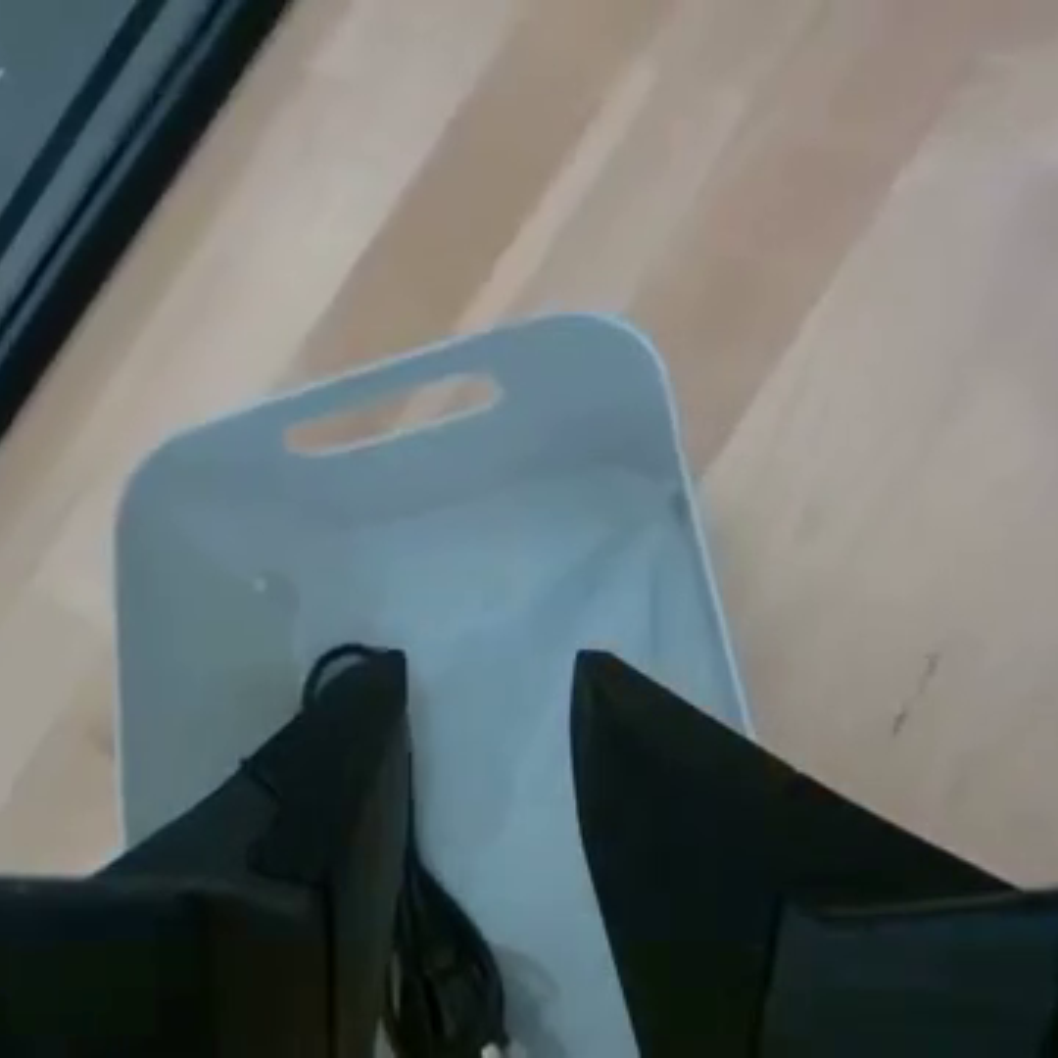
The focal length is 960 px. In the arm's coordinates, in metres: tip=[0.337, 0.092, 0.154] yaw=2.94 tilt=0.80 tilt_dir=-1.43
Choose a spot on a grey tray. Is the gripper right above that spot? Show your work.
Grey tray: at (418, 559)
Going straight down, the gripper lands at: (641, 834)
Gap right in the picture ≈ -0.059 m
Gap up in the picture ≈ 0.084 m
Picture right, in the arm's axes = (cos(yaw), sin(yaw)) = (cos(2.94), sin(2.94)) = (-0.980, 0.200)
Picture up, in the arm's axes = (-sin(yaw), cos(yaw)) = (-0.200, -0.980)
Move = gap right × picture right + gap up × picture up = -0.059 × (-0.980, 0.200) + 0.084 × (-0.200, -0.980) = (0.041, -0.094) m
Target = tip + move = (0.337, 0.092) + (0.041, -0.094) = (0.378, -0.002) m
Distance to move = √(0.041² + (-0.094)²) = 0.103 m
Lined up (within 0.02 m)? 0.103 ≥ 0.02, so no
